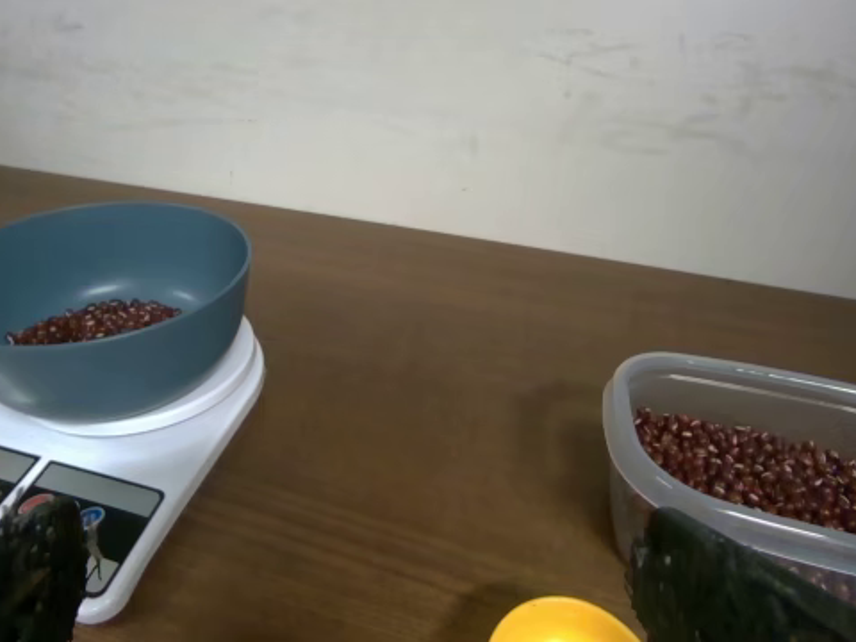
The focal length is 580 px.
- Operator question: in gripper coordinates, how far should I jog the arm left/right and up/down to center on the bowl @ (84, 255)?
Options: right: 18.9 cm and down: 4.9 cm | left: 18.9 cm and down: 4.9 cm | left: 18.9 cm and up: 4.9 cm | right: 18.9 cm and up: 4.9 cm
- left: 18.9 cm and down: 4.9 cm
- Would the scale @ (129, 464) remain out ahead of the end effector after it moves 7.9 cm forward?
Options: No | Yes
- Yes
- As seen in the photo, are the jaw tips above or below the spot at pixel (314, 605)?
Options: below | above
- above
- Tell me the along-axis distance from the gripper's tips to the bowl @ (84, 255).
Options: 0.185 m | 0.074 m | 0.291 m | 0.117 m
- 0.291 m
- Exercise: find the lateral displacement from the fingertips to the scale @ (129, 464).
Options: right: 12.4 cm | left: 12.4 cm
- left: 12.4 cm
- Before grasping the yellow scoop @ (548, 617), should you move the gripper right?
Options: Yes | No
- Yes
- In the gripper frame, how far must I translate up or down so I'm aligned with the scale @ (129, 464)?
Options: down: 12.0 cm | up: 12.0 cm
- down: 12.0 cm
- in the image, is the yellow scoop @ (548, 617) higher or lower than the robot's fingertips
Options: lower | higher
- lower
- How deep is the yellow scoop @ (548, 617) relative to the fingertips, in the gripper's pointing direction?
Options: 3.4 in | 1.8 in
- 3.4 in
